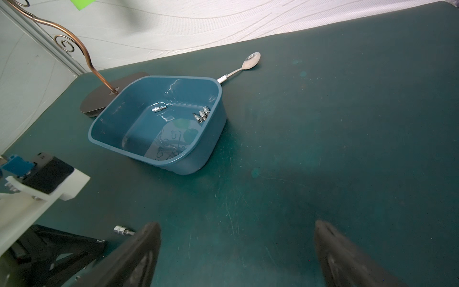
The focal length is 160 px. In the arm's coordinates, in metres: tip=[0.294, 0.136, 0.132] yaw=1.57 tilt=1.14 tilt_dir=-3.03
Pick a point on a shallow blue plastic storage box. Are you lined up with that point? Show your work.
Shallow blue plastic storage box: at (213, 144)
Where the gripper would land, going straight down: (258, 255)
Error right in the image ≈ -0.060 m
Error up in the image ≈ 0.147 m
Image right, in the arm's axes = (cos(yaw), sin(yaw)) = (cos(1.57), sin(1.57)) = (0.001, 1.000)
Image up, in the arm's axes = (-sin(yaw), cos(yaw)) = (-1.000, 0.001)
Move = error right × image right + error up × image up = -0.060 × (0.001, 1.000) + 0.147 × (-1.000, 0.001) = (-0.147, -0.060) m
New position = tip + move = (0.294, 0.136) + (-0.147, -0.060) = (0.147, 0.076) m
Length of the move = √((-0.147)² + (-0.060)²) = 0.159 m
Lined up (within 0.02 m)? 0.159 ≥ 0.02, so no
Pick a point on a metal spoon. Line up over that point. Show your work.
Metal spoon: at (250, 60)
Where the gripper would land, going straight down: (258, 255)
Error right in the image ≈ 0.019 m (measured parallel to the ground, though from here the point appears left of the landing spot)
Error up in the image ≈ 0.366 m
Image right, in the arm's axes = (cos(yaw), sin(yaw)) = (cos(1.57), sin(1.57)) = (0.001, 1.000)
Image up, in the arm's axes = (-sin(yaw), cos(yaw)) = (-1.000, 0.001)
Move = error right × image right + error up × image up = 0.019 × (0.001, 1.000) + 0.366 × (-1.000, 0.001) = (-0.366, 0.019) m
New position = tip + move = (0.294, 0.136) + (-0.366, 0.019) = (-0.072, 0.155) m
Length of the move = √((-0.366)² + 0.019²) = 0.366 m
Lined up before moving (within 0.02 m)? 0.366 ≥ 0.02, so no
